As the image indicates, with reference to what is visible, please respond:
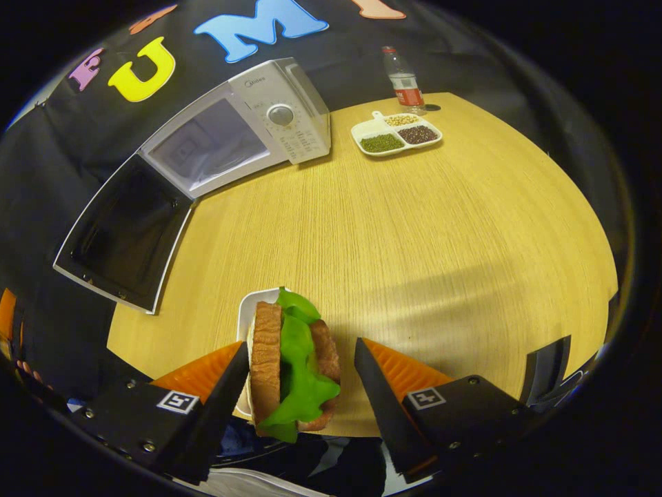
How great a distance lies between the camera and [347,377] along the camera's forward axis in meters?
0.178

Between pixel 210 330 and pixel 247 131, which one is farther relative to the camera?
pixel 247 131

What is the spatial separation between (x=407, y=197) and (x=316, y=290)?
6.90 inches

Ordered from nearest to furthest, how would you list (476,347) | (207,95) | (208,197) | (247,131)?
(476,347), (207,95), (247,131), (208,197)

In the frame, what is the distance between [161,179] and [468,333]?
0.638 meters

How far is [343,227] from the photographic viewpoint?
281 mm

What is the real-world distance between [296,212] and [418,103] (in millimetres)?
384

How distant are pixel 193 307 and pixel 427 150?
18.81 inches

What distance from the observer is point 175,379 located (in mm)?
72

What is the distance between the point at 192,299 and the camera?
0.999 ft

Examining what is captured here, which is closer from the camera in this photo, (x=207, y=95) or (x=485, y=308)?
(x=485, y=308)

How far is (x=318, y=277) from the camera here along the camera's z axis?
252 mm

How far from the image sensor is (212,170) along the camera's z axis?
0.446 metres

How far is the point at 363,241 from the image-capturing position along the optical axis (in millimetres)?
258

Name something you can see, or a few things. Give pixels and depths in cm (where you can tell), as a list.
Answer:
- small white tray (248, 308)
- sandwich (294, 365)
- open microwave (242, 131): 36.8 cm
- bottle (403, 79)

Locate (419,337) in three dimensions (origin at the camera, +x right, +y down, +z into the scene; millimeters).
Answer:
(85, 92, 179)

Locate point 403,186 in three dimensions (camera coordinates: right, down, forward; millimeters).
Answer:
(103, -97, 285)

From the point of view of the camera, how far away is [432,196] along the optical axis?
0.260m
